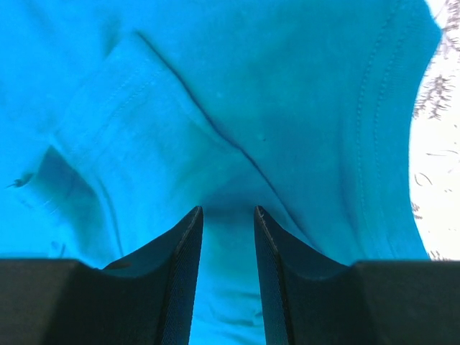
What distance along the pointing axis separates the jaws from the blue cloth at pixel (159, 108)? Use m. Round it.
0.04
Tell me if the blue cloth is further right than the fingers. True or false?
False.
